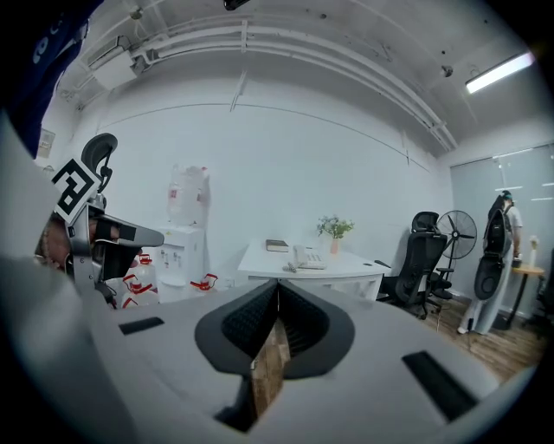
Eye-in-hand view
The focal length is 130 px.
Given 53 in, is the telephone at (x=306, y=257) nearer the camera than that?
Yes.
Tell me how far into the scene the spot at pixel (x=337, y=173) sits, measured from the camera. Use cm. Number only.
121.7
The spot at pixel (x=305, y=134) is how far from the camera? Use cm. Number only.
117.4
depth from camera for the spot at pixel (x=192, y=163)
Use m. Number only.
1.048
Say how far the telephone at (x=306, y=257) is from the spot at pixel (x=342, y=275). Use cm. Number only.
20.6
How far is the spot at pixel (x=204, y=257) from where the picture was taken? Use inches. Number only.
42.2
